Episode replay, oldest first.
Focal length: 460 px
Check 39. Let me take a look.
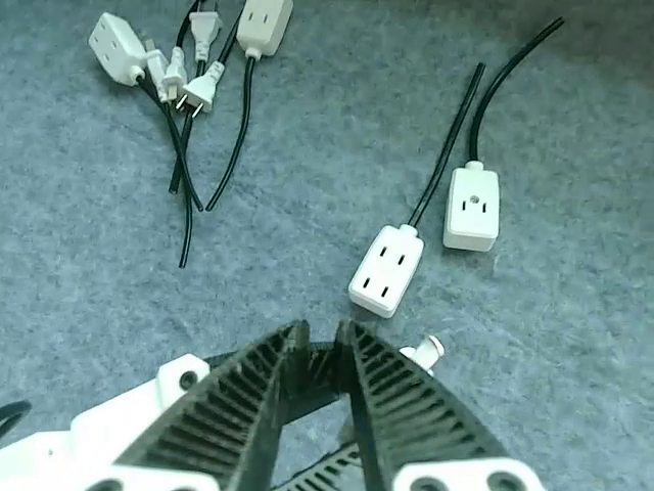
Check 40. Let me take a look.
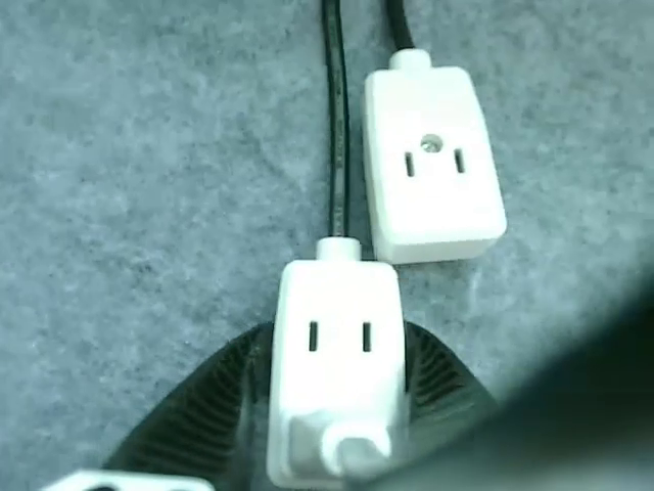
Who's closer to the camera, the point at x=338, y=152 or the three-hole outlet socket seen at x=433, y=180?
The three-hole outlet socket seen at x=433, y=180
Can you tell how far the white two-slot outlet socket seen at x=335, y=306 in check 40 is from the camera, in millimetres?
98 mm
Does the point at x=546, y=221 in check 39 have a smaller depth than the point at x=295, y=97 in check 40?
No
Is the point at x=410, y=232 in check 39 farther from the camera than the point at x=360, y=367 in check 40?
Yes
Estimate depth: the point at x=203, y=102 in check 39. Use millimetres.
328 mm
